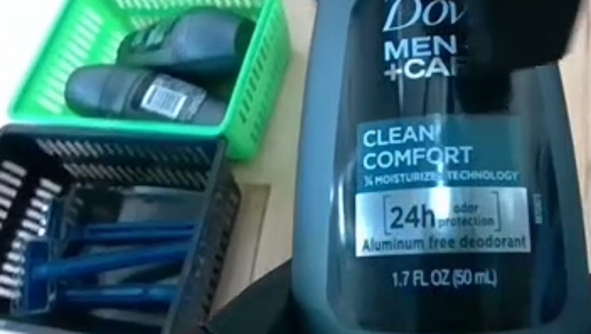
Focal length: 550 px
Where along the depth axis is the grey deodorant roll-on at pixel [445, 164], counting from the camera, in metres? Number only. 0.071
Find the distance between pixel [435, 26] and the camera. [metres] Number only. 0.075
Is pixel [191, 220] nearer to the camera than pixel [401, 51], or the other way round? pixel [401, 51]
what depth is pixel [236, 166] at
[metres] Number only. 0.345
